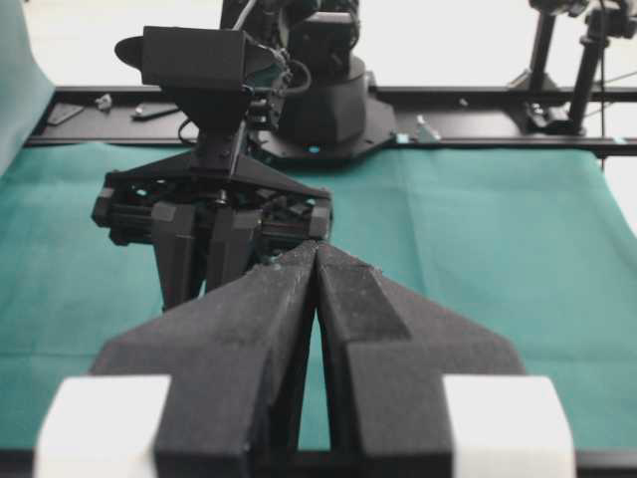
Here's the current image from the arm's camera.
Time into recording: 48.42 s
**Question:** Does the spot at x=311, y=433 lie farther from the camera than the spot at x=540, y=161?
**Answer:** Nope.

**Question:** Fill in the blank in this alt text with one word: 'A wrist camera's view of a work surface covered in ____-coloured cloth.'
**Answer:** Green

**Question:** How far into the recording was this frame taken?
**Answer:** It was taken 48.42 seconds into the recording.

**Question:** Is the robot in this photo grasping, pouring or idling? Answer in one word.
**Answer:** Idling

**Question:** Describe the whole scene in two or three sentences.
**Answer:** A wrist camera looks out over a work surface covered in green cloth, with two dark gripper fingers with white parts beside them in the foreground. Another black robot arm with its own gripper reaches in at the upper left, and its round base stands behind it. A black rail runs along the back of the surface, with more dark equipment at the upper right.

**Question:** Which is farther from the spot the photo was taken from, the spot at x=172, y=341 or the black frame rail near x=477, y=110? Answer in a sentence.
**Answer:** In this photo, of the spot at x=172, y=341 and the black frame rail near x=477, y=110, the more distant one is the black frame rail near x=477, y=110.

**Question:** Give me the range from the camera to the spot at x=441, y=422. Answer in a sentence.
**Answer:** The estimated depth of the spot at x=441, y=422 from the camera is 52 millimeters.

